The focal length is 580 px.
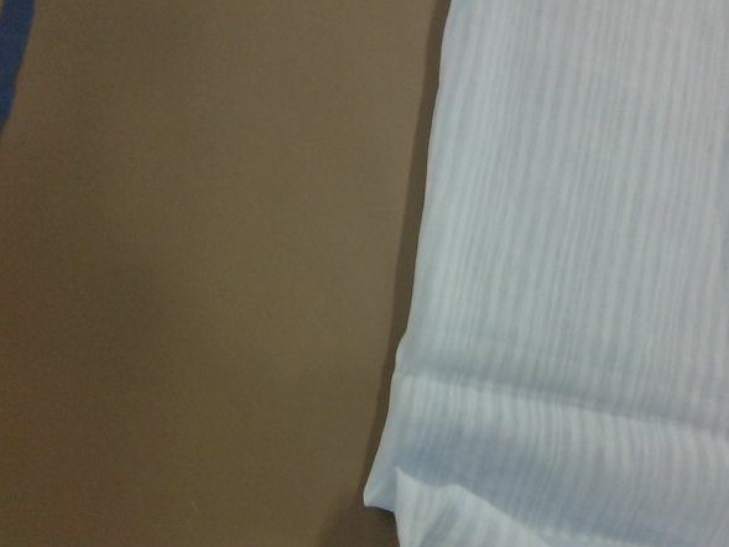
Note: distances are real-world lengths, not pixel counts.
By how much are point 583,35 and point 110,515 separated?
216mm

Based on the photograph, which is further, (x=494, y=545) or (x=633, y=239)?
(x=633, y=239)

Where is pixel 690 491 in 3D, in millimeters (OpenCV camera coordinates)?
(106, 71, 185)

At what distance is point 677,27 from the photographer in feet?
0.656

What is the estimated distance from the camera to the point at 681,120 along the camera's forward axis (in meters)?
0.197

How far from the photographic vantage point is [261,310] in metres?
0.179

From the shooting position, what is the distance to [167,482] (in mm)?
172

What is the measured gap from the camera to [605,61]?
196 mm

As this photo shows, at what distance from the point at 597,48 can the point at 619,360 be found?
4.14 inches

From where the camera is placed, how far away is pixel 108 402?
0.566ft

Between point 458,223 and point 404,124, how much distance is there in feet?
0.121

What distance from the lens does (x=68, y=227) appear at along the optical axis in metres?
0.176

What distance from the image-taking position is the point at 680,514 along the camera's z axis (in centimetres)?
18.4

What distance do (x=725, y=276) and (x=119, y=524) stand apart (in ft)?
0.687

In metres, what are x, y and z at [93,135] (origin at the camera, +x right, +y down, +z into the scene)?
(-0.084, -0.043, 0.179)

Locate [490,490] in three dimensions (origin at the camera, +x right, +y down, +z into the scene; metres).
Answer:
(0.039, 0.068, 0.179)

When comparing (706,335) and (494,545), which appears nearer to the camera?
(494,545)

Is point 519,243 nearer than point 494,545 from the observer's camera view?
No

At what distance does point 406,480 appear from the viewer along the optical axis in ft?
0.569

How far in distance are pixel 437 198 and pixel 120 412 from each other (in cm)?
11.8

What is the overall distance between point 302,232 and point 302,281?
16 millimetres
